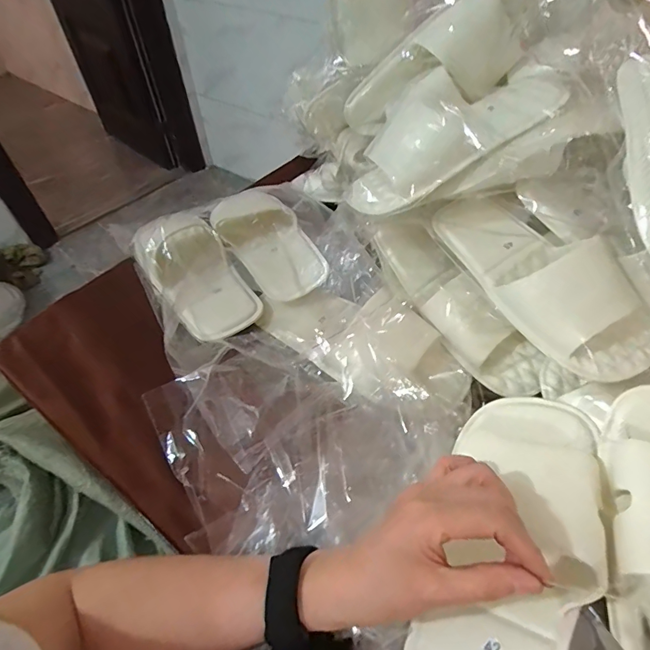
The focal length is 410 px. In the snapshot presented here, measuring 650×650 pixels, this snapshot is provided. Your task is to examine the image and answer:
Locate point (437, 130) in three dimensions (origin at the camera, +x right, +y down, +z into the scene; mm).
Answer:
(106, -182, 373)

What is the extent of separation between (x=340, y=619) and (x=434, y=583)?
0.066 meters

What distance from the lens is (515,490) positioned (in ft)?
0.996

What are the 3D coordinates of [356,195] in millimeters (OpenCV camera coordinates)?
(33, -135, 422)

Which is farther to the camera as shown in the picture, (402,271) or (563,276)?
(402,271)

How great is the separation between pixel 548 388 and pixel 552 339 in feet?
0.214

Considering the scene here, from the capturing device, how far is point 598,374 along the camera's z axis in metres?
0.340

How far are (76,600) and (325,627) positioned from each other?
0.172 m

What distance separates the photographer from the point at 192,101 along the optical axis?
6.873 ft

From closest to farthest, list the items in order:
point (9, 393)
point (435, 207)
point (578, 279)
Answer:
point (578, 279), point (435, 207), point (9, 393)

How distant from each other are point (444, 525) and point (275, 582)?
0.408 feet

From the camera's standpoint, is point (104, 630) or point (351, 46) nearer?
point (104, 630)

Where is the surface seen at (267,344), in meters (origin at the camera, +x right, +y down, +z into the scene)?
(-0.061, 0.021, 0.446)

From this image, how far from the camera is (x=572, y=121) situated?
36.5 cm

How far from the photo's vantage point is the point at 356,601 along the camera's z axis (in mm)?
257

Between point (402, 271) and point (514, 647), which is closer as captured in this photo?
point (514, 647)

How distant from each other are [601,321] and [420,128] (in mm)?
234

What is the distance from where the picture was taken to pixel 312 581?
27.4cm

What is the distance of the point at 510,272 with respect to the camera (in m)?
0.394

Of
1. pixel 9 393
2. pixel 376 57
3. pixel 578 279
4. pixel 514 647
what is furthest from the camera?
pixel 9 393

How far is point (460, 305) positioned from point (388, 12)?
35.8 centimetres

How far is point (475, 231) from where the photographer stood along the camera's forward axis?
16.40 inches

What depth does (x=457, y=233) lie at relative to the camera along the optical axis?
0.415 m
